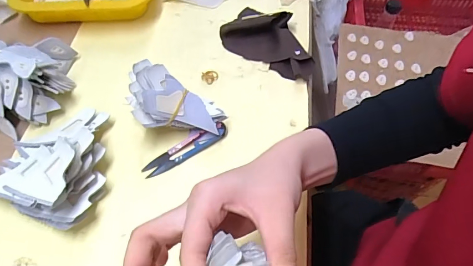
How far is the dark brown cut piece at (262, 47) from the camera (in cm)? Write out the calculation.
Edge pixels: (220, 28), (312, 72)
True size ≈ 13.3 cm
Size in the image = √((312 - 220)² + (72 - 28)²) = 102 px
Focal length ≈ 370 px
Depth = focal length × true size / size in the image = 370 × 13.3 / 102 = 48.2 cm
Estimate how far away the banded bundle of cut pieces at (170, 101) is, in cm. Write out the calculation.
Edge pixels: (131, 69), (217, 134)
True size ≈ 11.5 cm
Size in the image = √((217 - 131)² + (134 - 69)²) = 108 px
Depth = focal length × true size / size in the image = 370 × 11.5 / 108 = 39.4 cm
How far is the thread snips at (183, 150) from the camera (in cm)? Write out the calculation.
Edge pixels: (147, 174), (226, 127)
True size ≈ 10.0 cm
Size in the image = √((226 - 147)² + (174 - 127)²) = 92 px
Depth = focal length × true size / size in the image = 370 × 10.0 / 92 = 40.2 cm
